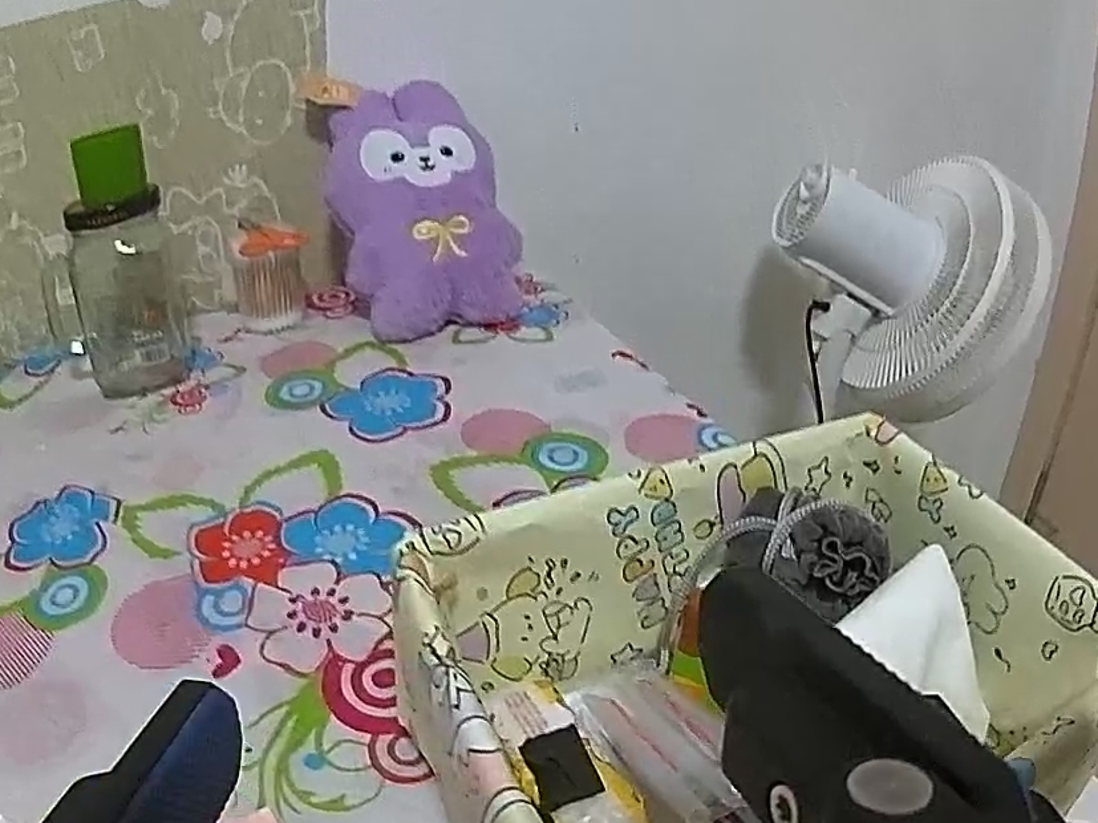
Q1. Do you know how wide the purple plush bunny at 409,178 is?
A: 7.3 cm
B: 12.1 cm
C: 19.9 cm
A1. B

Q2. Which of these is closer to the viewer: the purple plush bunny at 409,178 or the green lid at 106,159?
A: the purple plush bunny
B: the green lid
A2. B

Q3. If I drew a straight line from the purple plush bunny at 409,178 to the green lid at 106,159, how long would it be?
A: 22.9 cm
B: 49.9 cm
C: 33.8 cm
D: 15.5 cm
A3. A

